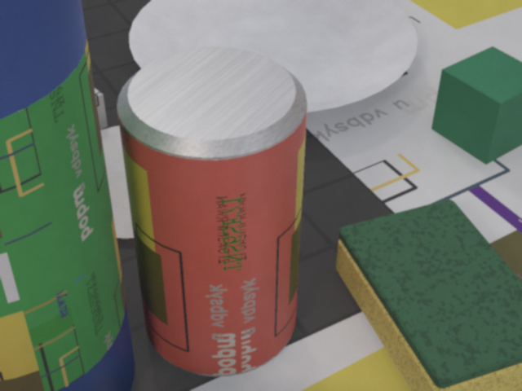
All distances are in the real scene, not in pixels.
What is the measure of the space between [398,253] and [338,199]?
0.245 feet

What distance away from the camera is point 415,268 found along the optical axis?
0.352m

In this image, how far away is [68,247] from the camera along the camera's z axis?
0.256m

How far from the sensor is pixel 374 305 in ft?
1.152

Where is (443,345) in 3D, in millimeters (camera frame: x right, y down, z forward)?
(71, 59, 320)

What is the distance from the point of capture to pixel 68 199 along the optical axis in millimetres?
247

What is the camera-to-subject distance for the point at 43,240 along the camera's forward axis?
0.246 m

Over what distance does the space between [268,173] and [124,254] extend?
0.470 ft

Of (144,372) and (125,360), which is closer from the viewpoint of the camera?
(125,360)

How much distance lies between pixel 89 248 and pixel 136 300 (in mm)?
110

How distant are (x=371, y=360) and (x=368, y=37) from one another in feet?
0.833

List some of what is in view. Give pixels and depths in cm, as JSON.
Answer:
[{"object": "can", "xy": [215, 204], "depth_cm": 27.5}]

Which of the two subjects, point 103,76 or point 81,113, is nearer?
point 81,113

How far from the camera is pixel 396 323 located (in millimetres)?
333

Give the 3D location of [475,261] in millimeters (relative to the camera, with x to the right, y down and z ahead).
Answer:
(93, 28, 355)

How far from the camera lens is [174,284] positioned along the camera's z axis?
12.03 inches

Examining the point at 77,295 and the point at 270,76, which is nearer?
the point at 77,295

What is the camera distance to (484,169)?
0.448m
